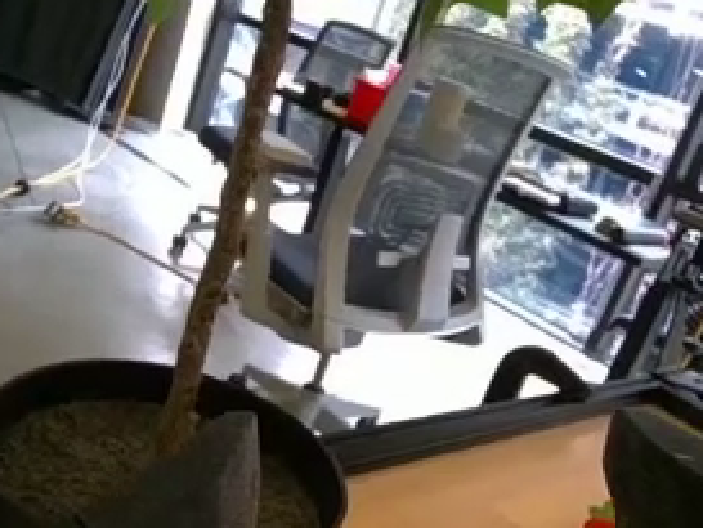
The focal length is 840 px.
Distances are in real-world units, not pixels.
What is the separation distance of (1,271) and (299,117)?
1041mm

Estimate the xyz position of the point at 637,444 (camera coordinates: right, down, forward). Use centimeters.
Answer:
(3.3, 2.1, 9.4)

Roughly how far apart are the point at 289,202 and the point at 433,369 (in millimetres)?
857

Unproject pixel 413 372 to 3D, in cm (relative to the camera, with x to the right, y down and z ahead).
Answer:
(19.3, 34.0, 259.5)

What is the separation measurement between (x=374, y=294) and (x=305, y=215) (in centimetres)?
45.1

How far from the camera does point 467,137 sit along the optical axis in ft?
5.835

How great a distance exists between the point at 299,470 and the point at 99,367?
0.084 metres

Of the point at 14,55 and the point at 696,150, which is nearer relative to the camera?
the point at 696,150

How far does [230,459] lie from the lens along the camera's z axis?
0.090 metres

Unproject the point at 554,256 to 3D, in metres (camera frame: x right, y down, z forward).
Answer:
(0.826, -0.028, 3.390)

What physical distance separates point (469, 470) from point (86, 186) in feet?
10.716

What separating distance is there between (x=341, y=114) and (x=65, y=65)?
250.4 centimetres

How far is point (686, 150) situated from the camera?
3.480 m

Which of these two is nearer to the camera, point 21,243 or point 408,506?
point 408,506

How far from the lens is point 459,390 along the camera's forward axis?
2.586m

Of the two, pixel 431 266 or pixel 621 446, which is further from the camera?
pixel 431 266

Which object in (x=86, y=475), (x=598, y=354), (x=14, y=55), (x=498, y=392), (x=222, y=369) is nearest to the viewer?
(x=86, y=475)

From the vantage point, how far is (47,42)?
167.03 inches

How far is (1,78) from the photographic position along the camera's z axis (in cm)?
434.2

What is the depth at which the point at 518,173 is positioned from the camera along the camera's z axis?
2.284 m

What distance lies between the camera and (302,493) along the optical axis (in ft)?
0.947

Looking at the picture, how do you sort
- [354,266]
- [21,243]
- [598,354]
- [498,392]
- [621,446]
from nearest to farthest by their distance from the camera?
[621,446]
[498,392]
[354,266]
[21,243]
[598,354]

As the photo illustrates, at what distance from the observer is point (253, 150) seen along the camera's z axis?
23.9 cm
